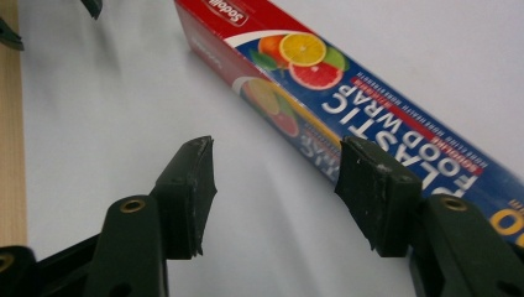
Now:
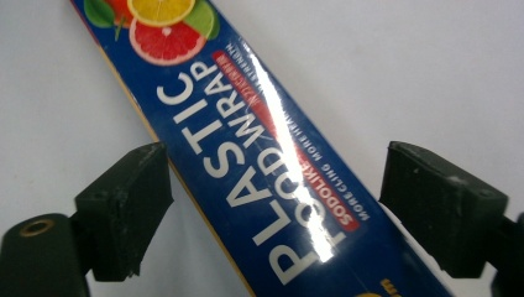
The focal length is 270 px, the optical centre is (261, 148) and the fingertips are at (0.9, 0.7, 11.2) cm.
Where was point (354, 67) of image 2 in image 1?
[415, 83]
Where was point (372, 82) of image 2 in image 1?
[431, 91]
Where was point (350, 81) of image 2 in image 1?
[414, 93]
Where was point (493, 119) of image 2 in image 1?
out of view
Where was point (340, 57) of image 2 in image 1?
[402, 77]
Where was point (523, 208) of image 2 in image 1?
out of view
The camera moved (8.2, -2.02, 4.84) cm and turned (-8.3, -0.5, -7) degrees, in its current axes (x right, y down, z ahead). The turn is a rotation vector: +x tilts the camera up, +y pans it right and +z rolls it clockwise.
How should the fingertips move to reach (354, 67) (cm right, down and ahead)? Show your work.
Same point in image 1: (415, 83)
Lens distortion: small
Without the rotation = (415, 83) rotated by (8.3, 0.5, 7) degrees = (434, 60)
Disparity in x = 434 - 354 = 80 px
Pixels from centre = 434 - 261 = 173 px
Depth = (focal length * move right - pixels from centre * move ahead) / disparity = (270 * 8.2 - 173 * 4.84) / 80 = (2214 - 837.32) / 80 = 1376.68 / 80 = 17.2 cm
Right of the camera = (x - centre x) * depth / focal length = (354 - 261) * 17.2 / 270 = 5.9 cm
Down from the camera = (y - centre y) * depth / focal length = (67 - 148) * 17.2 / 270 = -5.2 cm
From the fingertips = (right, down, depth) - fingertips = (5.9, -5.2, 17.2) - (0.9, 0.7, 11.2) = (5.0, -5.9, 6.0) cm
Between the fingers? no
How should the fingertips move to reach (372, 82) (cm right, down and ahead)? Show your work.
Same point in image 1: (431, 91)
Lens distortion: small
Without the rotation = (431, 91) rotated by (8.3, 0.5, 7) degrees = (449, 71)
Disparity in x = 449 - 372 = 77 px
Pixels from centre = 449 - 261 = 188 px
Depth = (focal length * move right - pixels from centre * move ahead) / disparity = (270 * 8.2 - 188 * 4.84) / 77 = (2214 - 909.92) / 77 = 1304.08 / 77 = 16.9 cm
Right of the camera = (x - centre x) * depth / focal length = (372 - 261) * 16.9 / 270 = 6.9 cm
Down from the camera = (y - centre y) * depth / focal length = (82 - 148) * 16.9 / 270 = -4.1 cm
From the fingertips = (right, down, depth) - fingertips = (6.9, -4.1, 16.9) - (0.9, 0.7, 11.2) = (6.0, -4.8, 5.7) cm
Between the fingers? no
